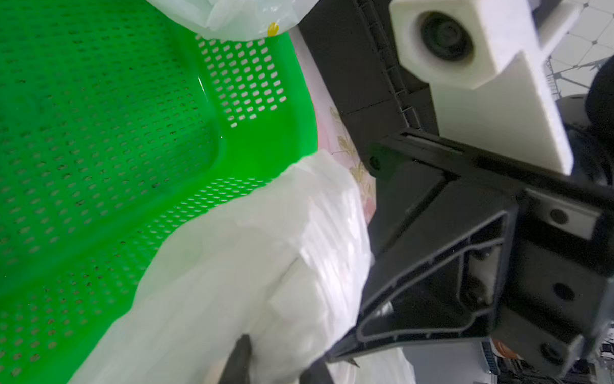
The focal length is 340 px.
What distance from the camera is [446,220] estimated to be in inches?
5.24

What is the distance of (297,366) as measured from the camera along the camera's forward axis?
92 mm

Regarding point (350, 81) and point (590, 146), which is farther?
point (350, 81)

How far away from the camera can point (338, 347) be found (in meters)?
0.126

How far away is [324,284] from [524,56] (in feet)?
0.287

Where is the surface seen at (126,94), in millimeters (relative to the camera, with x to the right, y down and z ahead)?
(-151, -76, 265)

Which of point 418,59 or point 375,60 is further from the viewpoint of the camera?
point 375,60

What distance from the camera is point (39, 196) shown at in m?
0.211

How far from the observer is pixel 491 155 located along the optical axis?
153 millimetres

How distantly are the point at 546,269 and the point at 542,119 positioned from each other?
5.4cm

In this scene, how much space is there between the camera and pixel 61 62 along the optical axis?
0.745 feet

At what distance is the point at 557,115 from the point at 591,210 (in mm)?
32

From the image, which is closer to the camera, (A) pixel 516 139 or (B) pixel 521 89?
(B) pixel 521 89

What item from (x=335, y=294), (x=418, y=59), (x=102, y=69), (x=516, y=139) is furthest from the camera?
(x=102, y=69)

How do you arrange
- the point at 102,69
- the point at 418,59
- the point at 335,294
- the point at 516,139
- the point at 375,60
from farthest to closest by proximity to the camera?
1. the point at 375,60
2. the point at 102,69
3. the point at 516,139
4. the point at 418,59
5. the point at 335,294

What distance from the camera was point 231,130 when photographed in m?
0.334

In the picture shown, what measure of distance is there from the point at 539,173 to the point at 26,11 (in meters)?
0.314

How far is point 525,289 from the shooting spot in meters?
0.152

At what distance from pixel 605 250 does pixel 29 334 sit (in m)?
0.246

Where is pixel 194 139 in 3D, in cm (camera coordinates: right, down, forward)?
(-10.8, -4.7, 31.4)

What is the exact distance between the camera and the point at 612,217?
123mm

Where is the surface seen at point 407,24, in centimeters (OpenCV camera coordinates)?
(3.3, -5.2, 11.3)

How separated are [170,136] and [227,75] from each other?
0.077m
